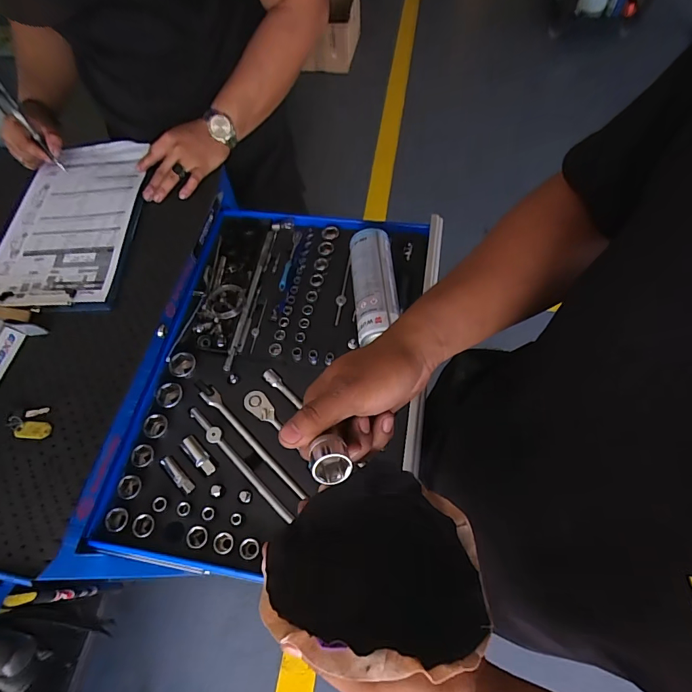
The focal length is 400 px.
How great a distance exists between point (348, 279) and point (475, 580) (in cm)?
51.1

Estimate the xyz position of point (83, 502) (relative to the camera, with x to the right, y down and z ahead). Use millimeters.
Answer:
(-313, 187, 462)

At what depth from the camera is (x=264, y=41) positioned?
627 mm

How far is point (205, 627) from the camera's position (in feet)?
3.828

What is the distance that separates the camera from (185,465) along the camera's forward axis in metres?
0.543

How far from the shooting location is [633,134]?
28.9cm

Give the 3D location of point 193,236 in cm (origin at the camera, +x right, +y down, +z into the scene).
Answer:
(-25.0, -17.8, 67.2)

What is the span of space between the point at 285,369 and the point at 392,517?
348mm

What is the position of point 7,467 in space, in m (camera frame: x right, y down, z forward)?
(-0.407, 0.147, 0.468)

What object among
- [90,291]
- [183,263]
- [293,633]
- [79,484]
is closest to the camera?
[293,633]

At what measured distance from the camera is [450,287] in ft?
1.131

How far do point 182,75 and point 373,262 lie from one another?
44.9 centimetres

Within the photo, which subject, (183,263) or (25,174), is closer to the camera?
(183,263)

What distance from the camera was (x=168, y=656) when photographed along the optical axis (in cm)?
111.2

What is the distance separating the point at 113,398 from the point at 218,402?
0.451 ft

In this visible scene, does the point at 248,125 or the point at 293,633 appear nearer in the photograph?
the point at 293,633

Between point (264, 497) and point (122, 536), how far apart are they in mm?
182

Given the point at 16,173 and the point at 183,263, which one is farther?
the point at 16,173

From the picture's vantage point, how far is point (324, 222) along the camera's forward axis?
0.748m

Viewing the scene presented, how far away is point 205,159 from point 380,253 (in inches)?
13.24

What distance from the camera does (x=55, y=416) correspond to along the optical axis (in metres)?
0.500

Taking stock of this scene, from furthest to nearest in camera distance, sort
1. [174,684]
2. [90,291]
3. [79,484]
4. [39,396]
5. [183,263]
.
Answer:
[174,684]
[183,263]
[90,291]
[39,396]
[79,484]

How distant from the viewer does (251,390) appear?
0.595 metres
